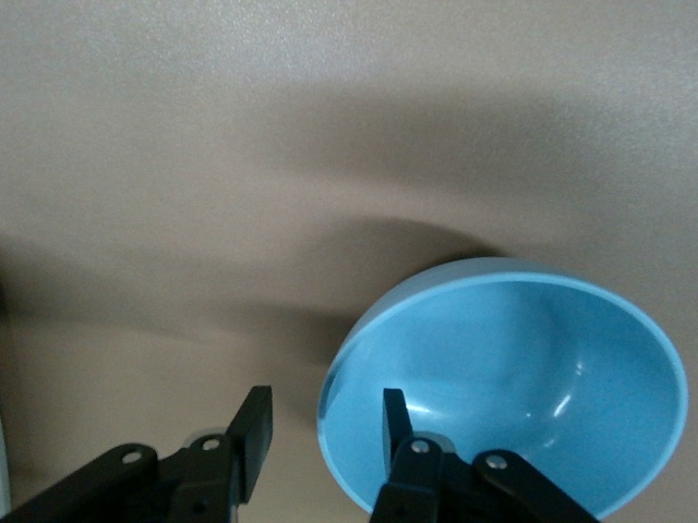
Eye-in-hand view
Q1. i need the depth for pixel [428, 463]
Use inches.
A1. Roughly 4.3 inches.

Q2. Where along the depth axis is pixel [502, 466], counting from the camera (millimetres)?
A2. The depth is 105 millimetres.

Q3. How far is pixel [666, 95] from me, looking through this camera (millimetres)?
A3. The camera is 159 millimetres from pixel [666, 95].

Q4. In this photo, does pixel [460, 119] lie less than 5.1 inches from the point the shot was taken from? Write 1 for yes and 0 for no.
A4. 0

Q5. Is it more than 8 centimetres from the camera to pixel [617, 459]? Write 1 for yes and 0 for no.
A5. 1

